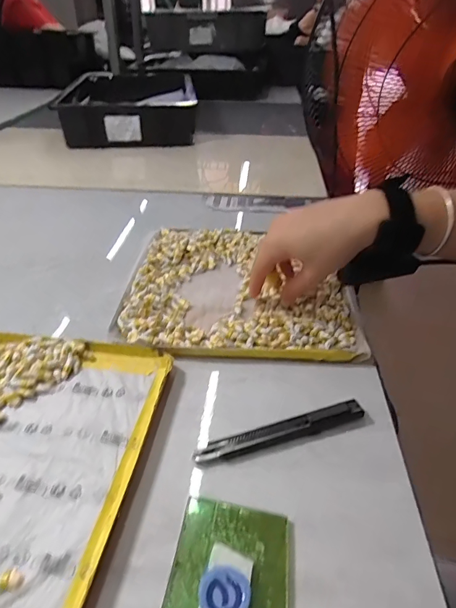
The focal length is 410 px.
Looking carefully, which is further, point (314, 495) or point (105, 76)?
point (105, 76)

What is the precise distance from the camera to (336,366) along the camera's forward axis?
366 mm

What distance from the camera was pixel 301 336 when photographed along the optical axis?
37.9cm

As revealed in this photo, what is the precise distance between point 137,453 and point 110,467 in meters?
0.019

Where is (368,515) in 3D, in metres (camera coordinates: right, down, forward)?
(0.089, 0.134, 0.259)

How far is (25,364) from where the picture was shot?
1.130 feet

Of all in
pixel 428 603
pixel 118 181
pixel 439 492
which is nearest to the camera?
pixel 428 603

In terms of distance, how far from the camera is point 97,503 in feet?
0.861

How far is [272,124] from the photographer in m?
1.286

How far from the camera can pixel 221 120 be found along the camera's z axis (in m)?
1.240

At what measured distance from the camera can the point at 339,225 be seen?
336 millimetres

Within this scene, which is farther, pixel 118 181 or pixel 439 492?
pixel 439 492

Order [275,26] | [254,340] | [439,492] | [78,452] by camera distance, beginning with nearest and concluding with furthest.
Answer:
[78,452] → [254,340] → [439,492] → [275,26]

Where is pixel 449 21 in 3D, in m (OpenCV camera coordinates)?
(0.298, -0.380, 0.551)

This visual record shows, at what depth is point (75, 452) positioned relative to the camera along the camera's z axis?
0.289 m

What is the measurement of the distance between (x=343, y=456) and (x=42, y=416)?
22.8 cm

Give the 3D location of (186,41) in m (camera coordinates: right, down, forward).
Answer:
(-0.131, -0.823, 1.282)

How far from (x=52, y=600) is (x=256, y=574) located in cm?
11.1

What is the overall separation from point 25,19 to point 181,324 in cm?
194.1

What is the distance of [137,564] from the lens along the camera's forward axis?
0.237 metres

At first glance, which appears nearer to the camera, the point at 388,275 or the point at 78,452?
the point at 78,452

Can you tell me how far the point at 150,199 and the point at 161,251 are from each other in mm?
185

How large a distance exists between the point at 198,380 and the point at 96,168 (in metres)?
0.706
